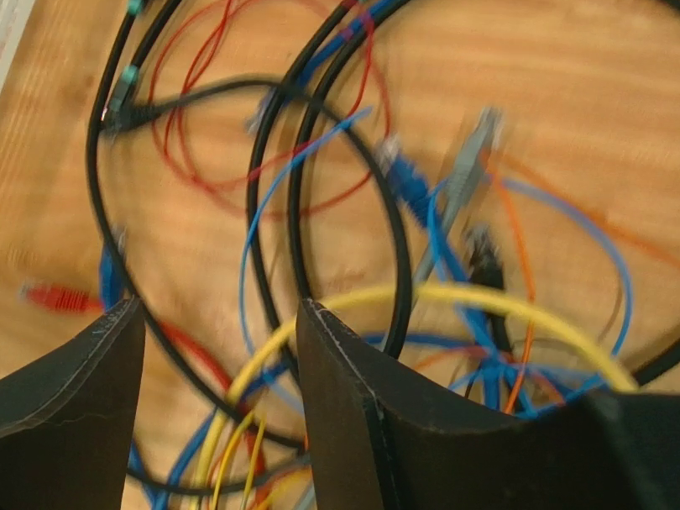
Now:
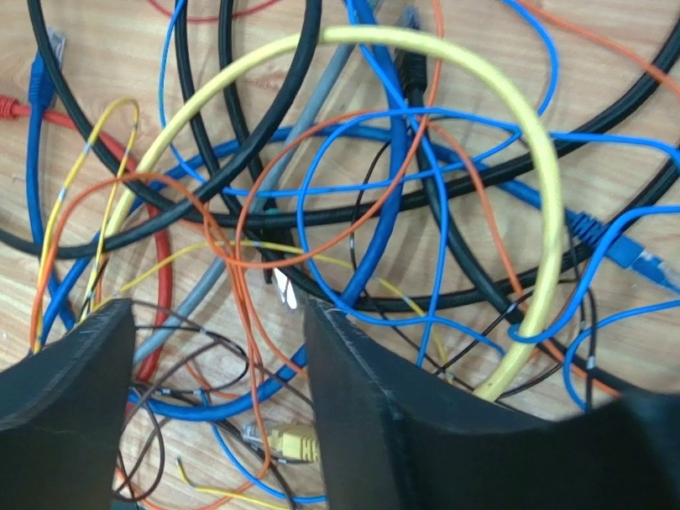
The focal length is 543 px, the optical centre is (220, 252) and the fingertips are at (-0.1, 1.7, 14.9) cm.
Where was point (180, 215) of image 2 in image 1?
[264, 431]
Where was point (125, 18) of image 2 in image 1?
[184, 207]
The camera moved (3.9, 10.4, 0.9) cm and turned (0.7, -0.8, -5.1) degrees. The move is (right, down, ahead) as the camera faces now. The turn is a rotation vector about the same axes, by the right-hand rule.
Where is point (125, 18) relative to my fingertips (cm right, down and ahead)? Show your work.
Match in image 1: (184, 207)
Lens distortion: small
With the camera's turn undone = (184, 207) rotated by (-0.7, 0.8, 5.1) degrees = (195, 211)
Disparity in y = 211 - 18 = 193 px
Pixels from centre = 211 - 252 = -41 px
Depth = (focal length · move down - pixels from centre · move ahead) / disparity = (543 · 10.4 - (-41) · 0.9) / 193 = (5647.2 - (-36.9)) / 193 = 5684.1 / 193 = 29.5 cm
Right of the camera = (x - centre x) · depth / focal length = (125 - 220) · 29.5 / 543 = -5.2 cm
Down from the camera = (y - centre y) · depth / focal length = (18 - 252) · 29.5 / 543 = -12.7 cm
From the fingertips = (right, down, depth) - fingertips = (-5.2, -12.7, 29.5) - (-0.1, 1.7, 14.9) = (-5.1, -14.4, 14.6) cm
If I closed now, would that point be between the fingertips? no
